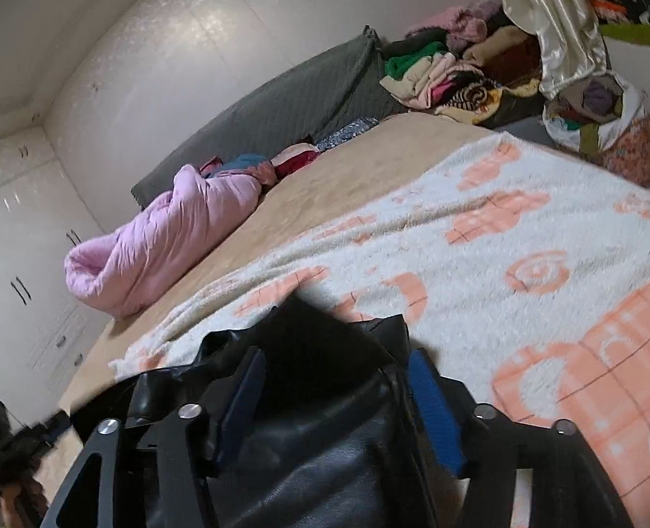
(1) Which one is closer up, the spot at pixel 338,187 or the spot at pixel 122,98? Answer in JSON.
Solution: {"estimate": "spot at pixel 338,187"}
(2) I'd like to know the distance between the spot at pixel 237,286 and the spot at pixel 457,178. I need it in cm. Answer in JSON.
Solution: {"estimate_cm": 44.4}
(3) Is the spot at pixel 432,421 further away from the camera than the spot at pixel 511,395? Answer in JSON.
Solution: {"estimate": false}
